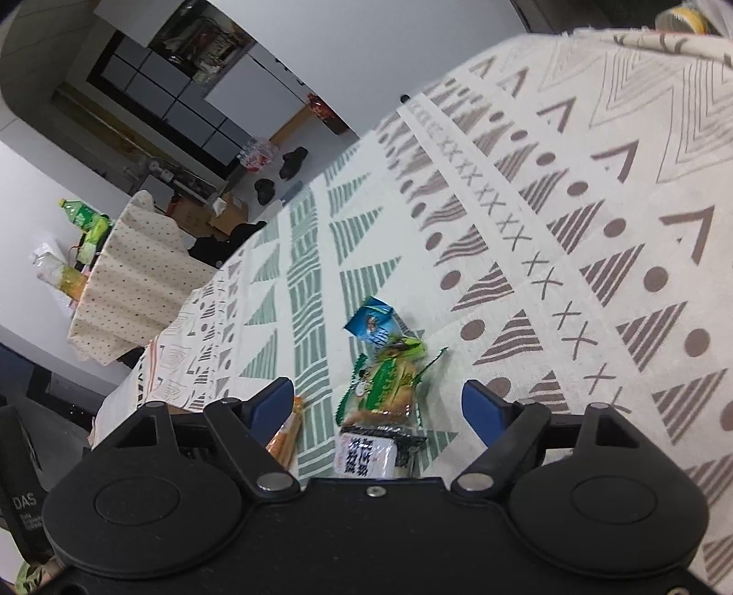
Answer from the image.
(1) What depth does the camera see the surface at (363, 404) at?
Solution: The surface at (363, 404) sits about 225 millimeters away.
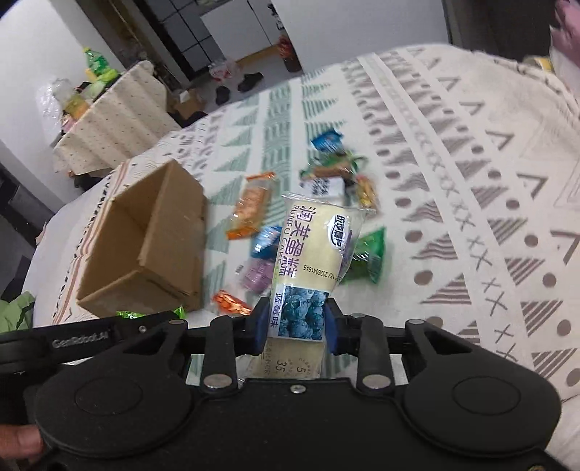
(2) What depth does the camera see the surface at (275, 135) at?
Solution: The surface at (275, 135) sits about 470 millimeters away.
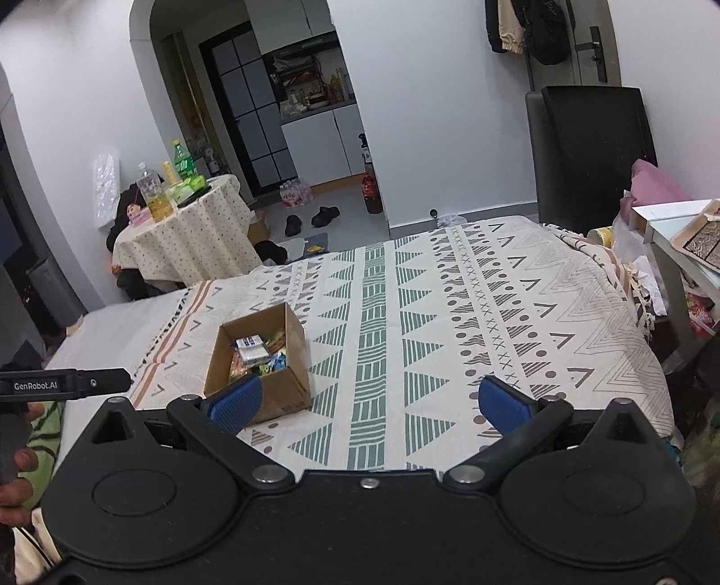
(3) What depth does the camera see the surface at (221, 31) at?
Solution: The surface at (221, 31) sits about 2373 millimeters away.
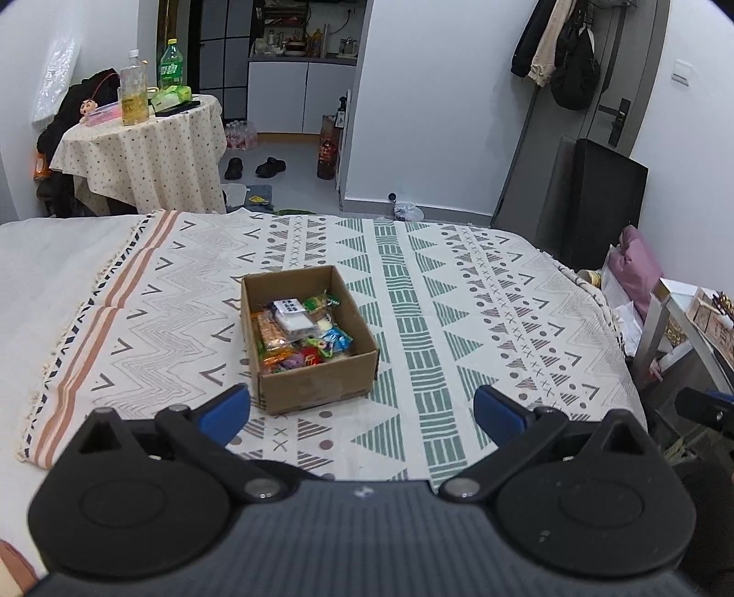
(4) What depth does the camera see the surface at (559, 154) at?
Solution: The surface at (559, 154) sits about 821 millimeters away.
